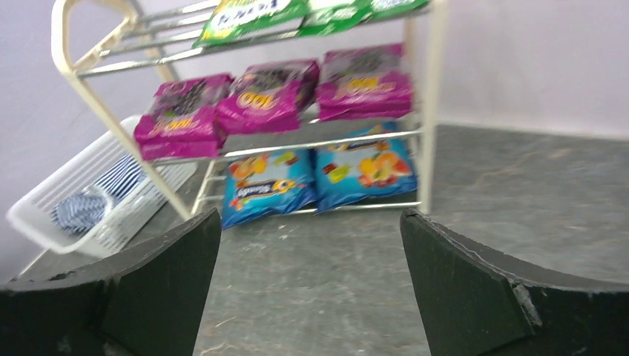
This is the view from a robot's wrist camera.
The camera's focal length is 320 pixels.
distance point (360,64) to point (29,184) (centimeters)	78
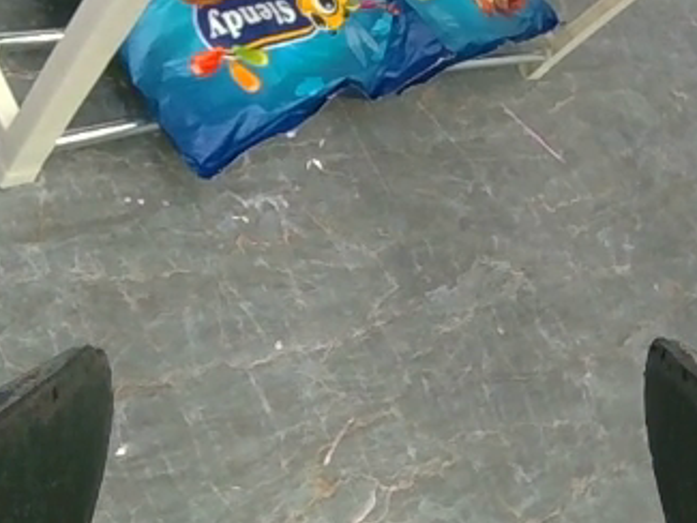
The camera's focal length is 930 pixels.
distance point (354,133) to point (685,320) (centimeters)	32
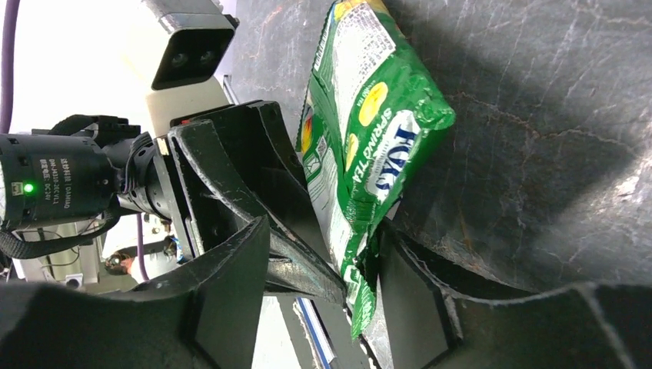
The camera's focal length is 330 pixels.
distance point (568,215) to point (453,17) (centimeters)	9
